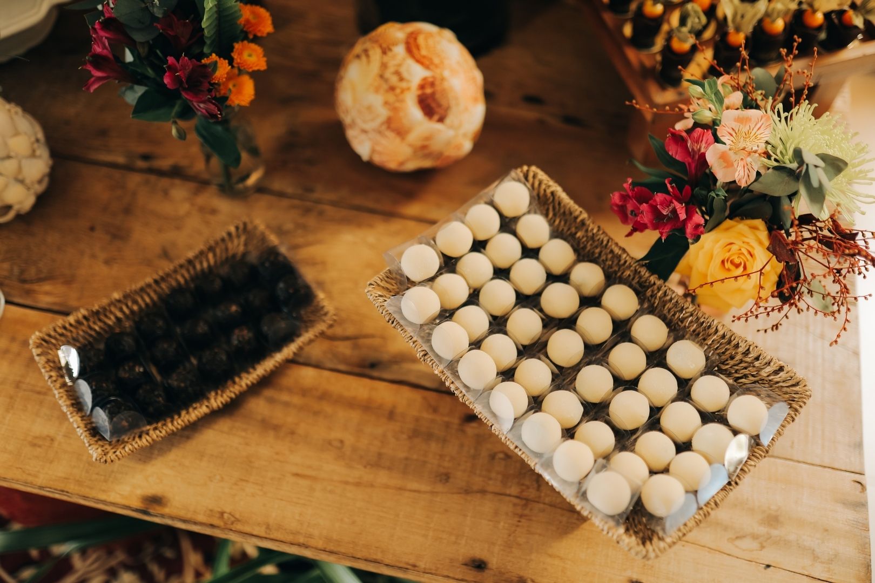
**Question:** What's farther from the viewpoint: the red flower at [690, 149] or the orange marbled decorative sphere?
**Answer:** The farther one is the orange marbled decorative sphere.

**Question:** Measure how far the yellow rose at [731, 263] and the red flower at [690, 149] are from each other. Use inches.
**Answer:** Estimated: 3.2 in.

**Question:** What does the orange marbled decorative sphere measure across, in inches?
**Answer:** It measures about 4.9 in.

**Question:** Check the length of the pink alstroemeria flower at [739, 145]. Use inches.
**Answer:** It's about 2.0 in long.

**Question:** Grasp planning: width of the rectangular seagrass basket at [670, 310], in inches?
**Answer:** Roughly 6.3 in.

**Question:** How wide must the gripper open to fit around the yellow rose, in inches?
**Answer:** Maybe 2.4 in.

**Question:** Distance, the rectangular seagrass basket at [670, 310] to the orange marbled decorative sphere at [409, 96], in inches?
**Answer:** Approximately 10.7 in.

